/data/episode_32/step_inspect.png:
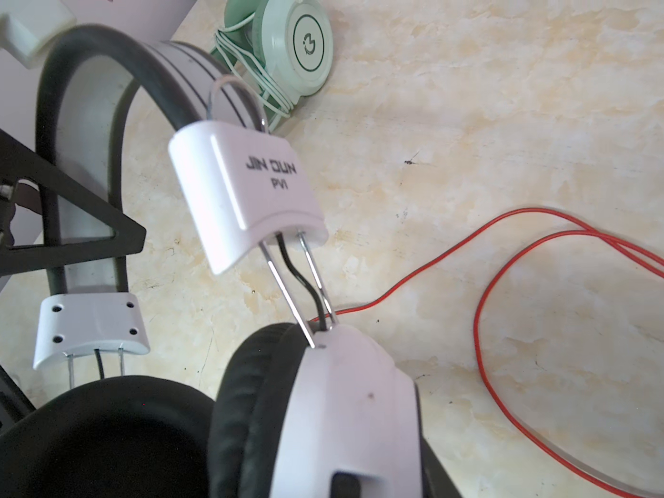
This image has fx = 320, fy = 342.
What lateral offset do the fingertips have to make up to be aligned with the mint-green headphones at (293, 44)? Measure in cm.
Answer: The lateral move that lines the hand up with the mint-green headphones at (293, 44) is 4.7 cm to the left.
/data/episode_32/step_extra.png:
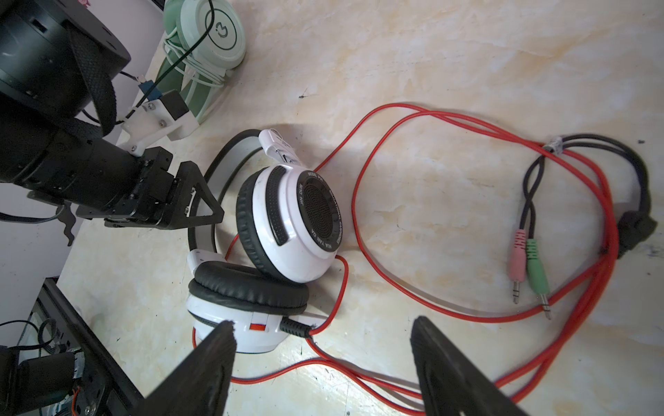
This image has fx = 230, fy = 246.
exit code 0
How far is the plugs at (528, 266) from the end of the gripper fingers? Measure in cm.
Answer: The plugs at (528, 266) sit 15.9 cm from the gripper's fingertips.
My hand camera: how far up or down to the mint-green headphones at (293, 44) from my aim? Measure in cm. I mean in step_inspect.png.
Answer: Looking through the wrist camera, the vertical separation between the gripper's forward line and the mint-green headphones at (293, 44) is 13.7 cm up.
